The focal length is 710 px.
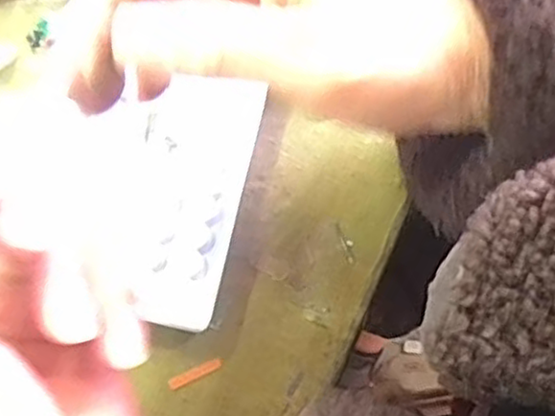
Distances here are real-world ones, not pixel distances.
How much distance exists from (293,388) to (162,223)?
85 mm

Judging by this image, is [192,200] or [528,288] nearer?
[528,288]

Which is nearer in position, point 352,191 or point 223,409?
point 223,409

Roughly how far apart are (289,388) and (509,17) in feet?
0.539

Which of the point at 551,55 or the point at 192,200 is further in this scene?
the point at 192,200

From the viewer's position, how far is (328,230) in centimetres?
30.6

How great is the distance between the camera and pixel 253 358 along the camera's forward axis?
0.290 meters

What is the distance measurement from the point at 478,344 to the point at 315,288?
12.7 cm

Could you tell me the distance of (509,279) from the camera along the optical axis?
0.552ft

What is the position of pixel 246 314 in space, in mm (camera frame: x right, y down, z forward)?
(-13, 45, 295)

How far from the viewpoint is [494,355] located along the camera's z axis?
0.566 feet

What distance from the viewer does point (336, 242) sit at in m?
0.305

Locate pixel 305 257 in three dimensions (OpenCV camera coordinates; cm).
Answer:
(1.2, 2.1, 30.2)

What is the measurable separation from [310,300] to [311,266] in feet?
0.047

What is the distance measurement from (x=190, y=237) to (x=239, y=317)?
4.0 cm

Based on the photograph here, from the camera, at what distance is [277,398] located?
11.16 inches

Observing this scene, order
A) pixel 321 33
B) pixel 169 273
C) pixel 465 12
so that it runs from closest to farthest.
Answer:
1. pixel 321 33
2. pixel 465 12
3. pixel 169 273

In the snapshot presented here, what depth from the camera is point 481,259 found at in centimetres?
17.2

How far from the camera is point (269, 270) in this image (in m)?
0.300

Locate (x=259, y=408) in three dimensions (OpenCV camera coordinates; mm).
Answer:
(-7, 80, 282)

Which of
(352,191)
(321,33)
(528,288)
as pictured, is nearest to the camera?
(528,288)

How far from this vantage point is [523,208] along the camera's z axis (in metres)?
0.169

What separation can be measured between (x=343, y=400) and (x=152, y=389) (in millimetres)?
92
